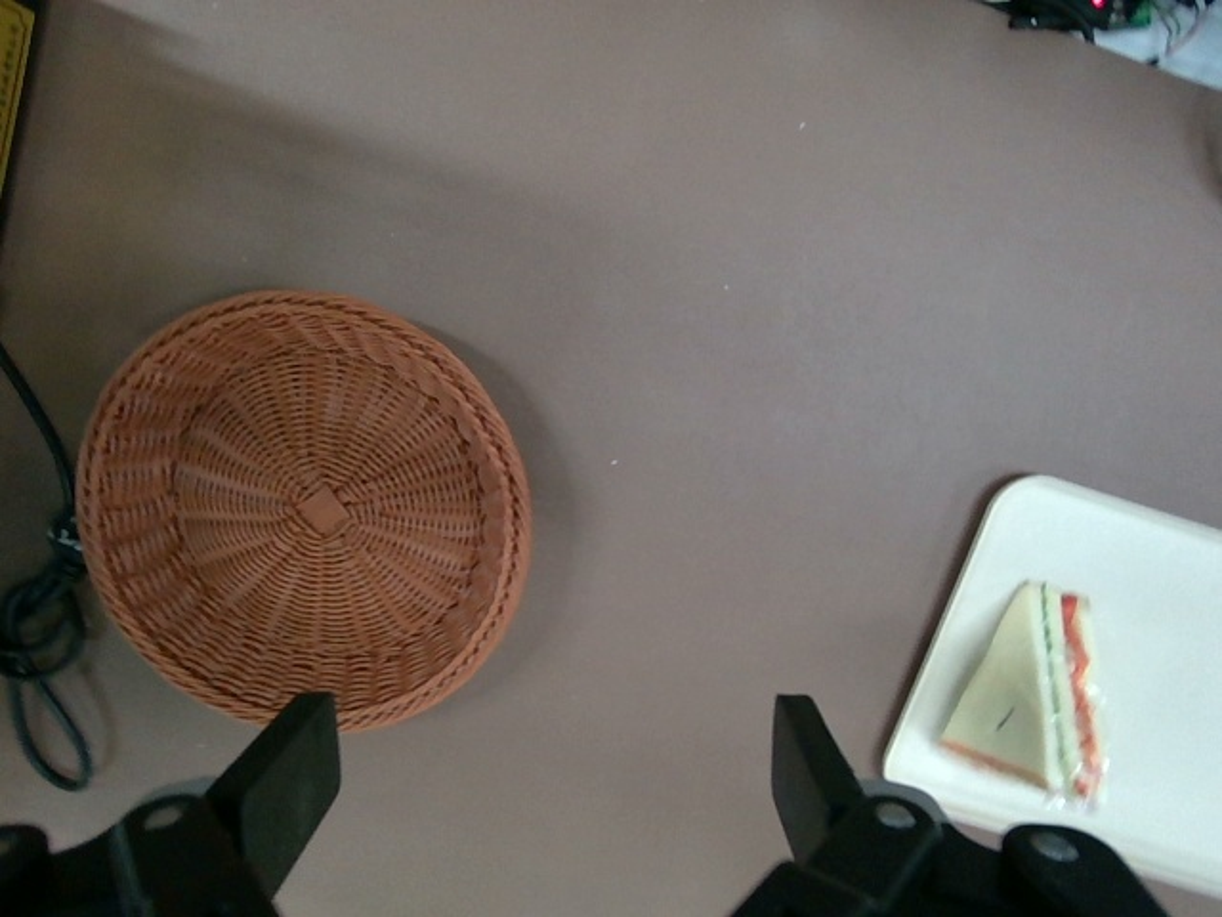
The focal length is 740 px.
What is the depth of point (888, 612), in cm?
54.1
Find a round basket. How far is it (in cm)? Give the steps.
Position in the image: (302, 501)
Endpoints: (79, 494), (529, 524)
Span in pixels = √((529 − 79)² + (524 − 494)²) = 451 px
Real span ≈ 28.8 cm
Depth = focal length × real span / span in pixels = 740 × 28.8 / 451 = 47.3 cm
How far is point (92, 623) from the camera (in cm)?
54.5
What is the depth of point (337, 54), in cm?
47.8
